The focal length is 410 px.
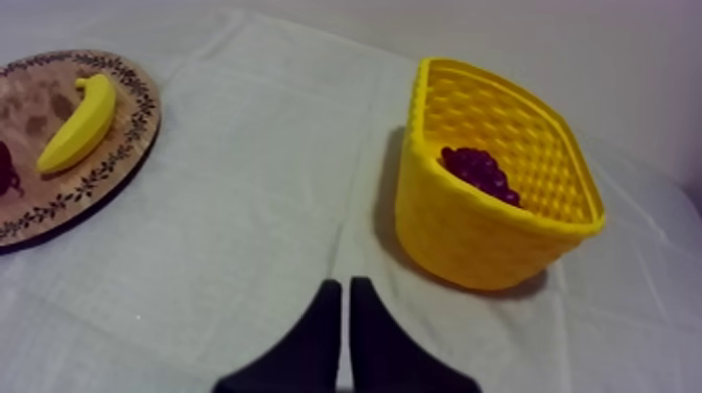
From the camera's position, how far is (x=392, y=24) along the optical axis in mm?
592

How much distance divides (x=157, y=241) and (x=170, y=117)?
16.1cm

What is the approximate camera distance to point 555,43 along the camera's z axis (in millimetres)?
563

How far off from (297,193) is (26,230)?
240 millimetres

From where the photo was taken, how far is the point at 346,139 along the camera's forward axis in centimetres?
43.4

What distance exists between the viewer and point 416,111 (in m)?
0.30

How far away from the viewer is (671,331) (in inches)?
14.22

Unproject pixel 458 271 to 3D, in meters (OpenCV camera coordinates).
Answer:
(0.076, 0.058, 0.315)

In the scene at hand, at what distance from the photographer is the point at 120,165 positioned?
30.8cm

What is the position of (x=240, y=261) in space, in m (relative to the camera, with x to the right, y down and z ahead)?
(-0.092, 0.048, 0.296)

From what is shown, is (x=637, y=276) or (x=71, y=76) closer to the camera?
(x=71, y=76)

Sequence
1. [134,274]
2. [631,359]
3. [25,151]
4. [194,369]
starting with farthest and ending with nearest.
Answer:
[631,359]
[25,151]
[134,274]
[194,369]

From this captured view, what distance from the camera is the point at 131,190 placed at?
0.31 meters

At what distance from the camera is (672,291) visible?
413mm

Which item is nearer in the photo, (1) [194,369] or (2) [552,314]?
(1) [194,369]

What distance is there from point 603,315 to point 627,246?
0.488ft

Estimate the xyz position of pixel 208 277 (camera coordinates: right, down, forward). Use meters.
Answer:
(-0.113, 0.058, 0.279)

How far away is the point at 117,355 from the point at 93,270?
0.237ft

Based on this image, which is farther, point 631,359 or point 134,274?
point 631,359

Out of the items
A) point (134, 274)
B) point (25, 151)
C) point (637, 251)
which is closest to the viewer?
point (134, 274)

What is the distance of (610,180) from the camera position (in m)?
0.55

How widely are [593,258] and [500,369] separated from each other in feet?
0.70

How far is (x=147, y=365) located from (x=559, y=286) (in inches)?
14.41
